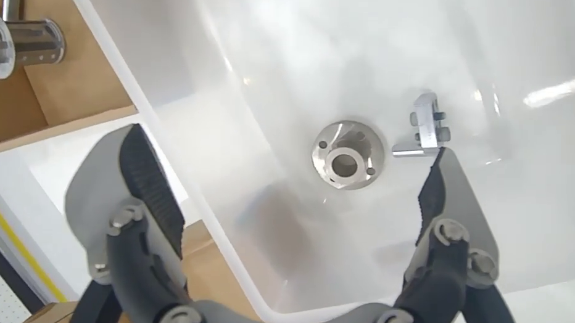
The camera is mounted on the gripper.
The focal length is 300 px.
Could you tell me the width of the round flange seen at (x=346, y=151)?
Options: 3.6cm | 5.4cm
5.4cm

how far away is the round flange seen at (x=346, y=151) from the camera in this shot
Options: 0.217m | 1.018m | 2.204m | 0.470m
0.217m

